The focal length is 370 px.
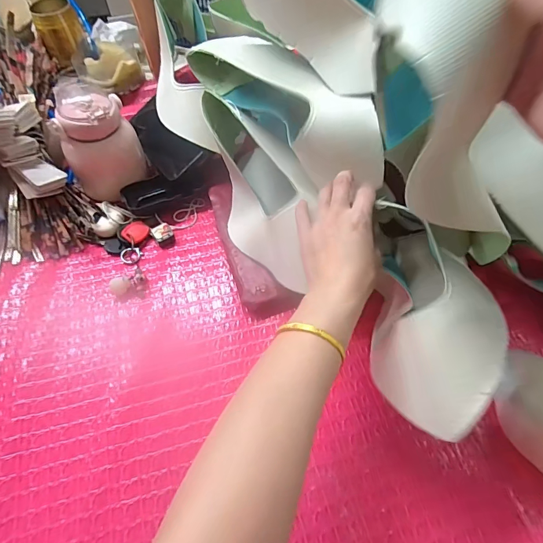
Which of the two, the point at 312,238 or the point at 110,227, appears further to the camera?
the point at 110,227

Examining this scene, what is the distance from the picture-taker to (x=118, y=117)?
46.3 cm

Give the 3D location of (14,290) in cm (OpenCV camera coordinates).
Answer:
(-31.0, 2.3, 45.0)

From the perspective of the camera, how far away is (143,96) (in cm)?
59.1

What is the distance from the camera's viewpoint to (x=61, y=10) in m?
0.569

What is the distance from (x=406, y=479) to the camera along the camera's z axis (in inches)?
13.55

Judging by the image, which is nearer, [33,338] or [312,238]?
[312,238]

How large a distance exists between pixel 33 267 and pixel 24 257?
19 millimetres

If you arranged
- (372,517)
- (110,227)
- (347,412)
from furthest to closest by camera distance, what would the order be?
(110,227) → (347,412) → (372,517)

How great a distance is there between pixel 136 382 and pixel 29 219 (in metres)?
0.261

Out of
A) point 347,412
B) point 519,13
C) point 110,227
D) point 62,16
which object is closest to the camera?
point 519,13

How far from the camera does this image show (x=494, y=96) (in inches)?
9.15

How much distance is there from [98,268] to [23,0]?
0.491 metres

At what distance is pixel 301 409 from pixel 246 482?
0.050m

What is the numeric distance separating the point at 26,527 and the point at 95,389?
4.85 inches

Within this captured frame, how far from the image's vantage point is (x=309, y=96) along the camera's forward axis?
1.234 ft

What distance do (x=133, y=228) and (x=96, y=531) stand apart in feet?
1.062

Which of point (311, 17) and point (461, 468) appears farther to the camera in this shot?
point (311, 17)

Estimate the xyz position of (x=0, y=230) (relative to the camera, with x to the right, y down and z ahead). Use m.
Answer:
(-0.348, -0.052, 0.478)

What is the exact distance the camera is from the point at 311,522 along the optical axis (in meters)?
0.326

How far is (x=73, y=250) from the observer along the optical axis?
474mm

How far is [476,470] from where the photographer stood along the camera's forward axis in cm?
34.5

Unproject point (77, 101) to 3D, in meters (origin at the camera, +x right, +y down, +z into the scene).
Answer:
(-0.227, -0.200, 0.438)
